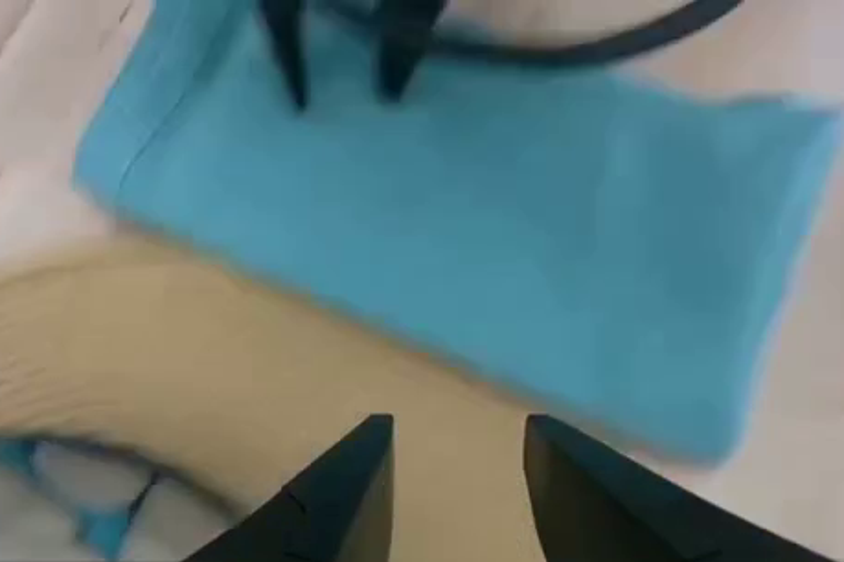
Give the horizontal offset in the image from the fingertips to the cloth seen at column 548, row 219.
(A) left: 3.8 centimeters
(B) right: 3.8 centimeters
(B) right: 3.8 centimeters
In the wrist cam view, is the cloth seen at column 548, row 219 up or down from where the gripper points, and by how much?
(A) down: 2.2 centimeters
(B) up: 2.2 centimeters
(B) up: 2.2 centimeters
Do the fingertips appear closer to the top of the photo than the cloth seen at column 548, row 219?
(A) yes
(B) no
(B) no
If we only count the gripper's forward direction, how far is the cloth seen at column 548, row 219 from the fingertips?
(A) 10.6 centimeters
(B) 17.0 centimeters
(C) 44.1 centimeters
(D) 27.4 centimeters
(A) 10.6 centimeters
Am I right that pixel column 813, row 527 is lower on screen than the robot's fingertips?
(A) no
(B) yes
(B) yes
